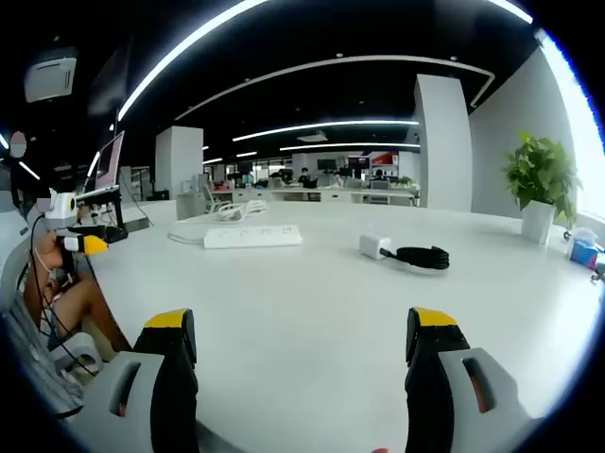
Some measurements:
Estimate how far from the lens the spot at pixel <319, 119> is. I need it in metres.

4.51 metres

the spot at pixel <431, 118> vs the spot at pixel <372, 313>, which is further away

the spot at pixel <431, 118>

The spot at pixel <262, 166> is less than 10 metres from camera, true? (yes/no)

yes

